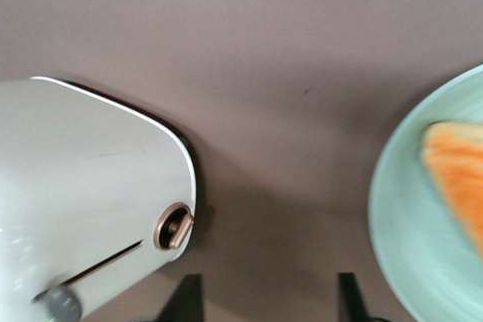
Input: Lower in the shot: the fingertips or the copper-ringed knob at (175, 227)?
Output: the fingertips
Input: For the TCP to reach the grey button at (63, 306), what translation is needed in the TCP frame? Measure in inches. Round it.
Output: 5 in to the left; 2 in down; 2 in forward
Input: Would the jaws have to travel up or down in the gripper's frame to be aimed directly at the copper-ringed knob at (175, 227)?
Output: down
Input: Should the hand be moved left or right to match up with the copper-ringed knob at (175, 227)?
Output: left
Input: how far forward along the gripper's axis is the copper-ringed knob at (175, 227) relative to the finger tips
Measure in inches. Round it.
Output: 6 in
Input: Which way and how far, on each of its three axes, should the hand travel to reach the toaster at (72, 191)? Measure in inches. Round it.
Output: 5 in to the left; 1 in up; 3 in forward
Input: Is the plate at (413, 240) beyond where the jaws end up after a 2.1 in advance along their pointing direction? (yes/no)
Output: yes
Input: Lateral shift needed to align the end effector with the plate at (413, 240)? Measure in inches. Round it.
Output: 3 in to the right
